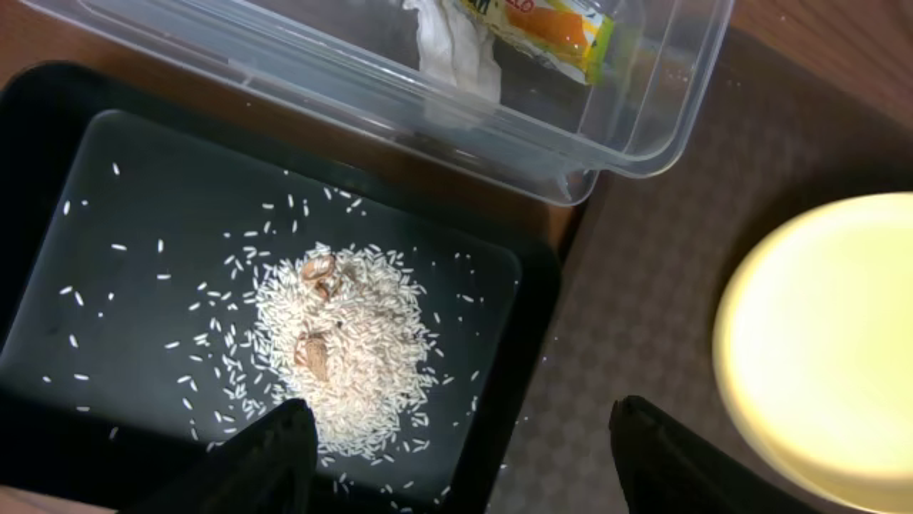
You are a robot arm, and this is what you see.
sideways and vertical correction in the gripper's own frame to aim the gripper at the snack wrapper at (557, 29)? Right: 5.4 centimetres, up: 7.3 centimetres.
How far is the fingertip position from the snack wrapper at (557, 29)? 23.4 centimetres.
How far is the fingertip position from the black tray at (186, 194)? 22.2 centimetres.
